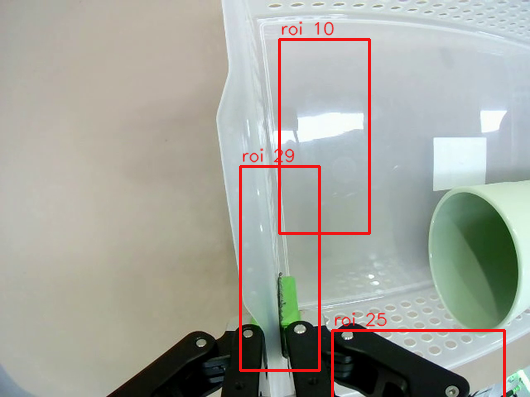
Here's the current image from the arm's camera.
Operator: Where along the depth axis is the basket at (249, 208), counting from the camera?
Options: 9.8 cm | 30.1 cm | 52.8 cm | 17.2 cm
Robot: 9.8 cm
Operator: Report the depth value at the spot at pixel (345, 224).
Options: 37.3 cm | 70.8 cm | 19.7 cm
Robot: 19.7 cm
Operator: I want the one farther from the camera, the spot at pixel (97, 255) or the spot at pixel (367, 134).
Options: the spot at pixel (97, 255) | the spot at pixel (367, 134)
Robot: the spot at pixel (97, 255)
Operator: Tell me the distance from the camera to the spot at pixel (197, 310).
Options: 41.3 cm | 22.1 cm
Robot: 22.1 cm
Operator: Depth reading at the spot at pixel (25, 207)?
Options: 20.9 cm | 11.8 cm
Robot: 20.9 cm
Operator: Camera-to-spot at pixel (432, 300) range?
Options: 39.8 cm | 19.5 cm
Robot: 19.5 cm
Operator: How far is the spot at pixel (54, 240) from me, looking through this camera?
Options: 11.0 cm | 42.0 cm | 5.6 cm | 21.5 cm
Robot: 21.5 cm
